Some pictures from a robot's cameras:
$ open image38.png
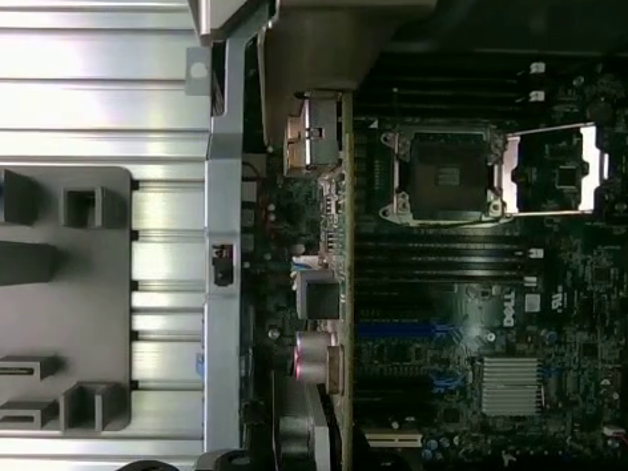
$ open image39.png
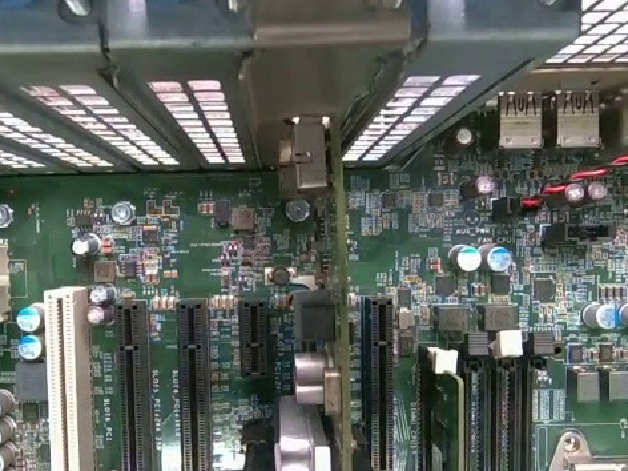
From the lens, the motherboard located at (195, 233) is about seven inches away.
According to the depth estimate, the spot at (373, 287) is seven inches from the camera.
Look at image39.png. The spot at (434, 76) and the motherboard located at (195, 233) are four inches apart.
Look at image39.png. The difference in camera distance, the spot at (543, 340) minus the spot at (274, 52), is four inches.
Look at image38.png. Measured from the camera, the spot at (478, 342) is sixteen inches away.
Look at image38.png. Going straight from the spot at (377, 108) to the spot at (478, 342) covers eight inches.
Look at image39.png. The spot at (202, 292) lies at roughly seven inches from the camera.
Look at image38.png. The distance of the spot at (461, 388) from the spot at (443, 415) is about one inch.
